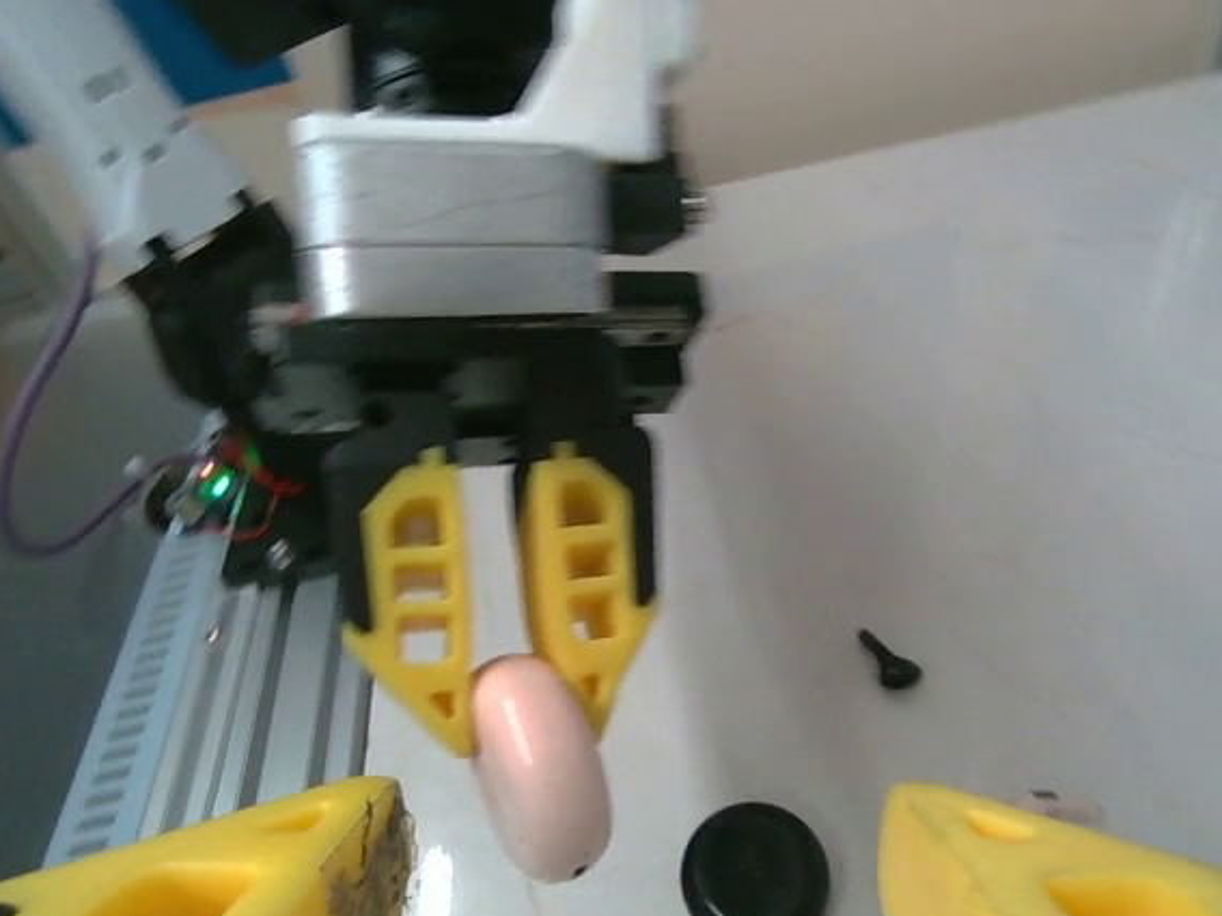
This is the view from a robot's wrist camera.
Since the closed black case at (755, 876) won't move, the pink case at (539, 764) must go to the right in the image to meet it.
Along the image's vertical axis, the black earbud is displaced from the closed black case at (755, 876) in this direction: up.
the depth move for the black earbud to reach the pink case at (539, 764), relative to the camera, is closer
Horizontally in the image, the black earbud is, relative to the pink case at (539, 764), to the right.
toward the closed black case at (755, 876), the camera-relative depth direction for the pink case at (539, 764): farther
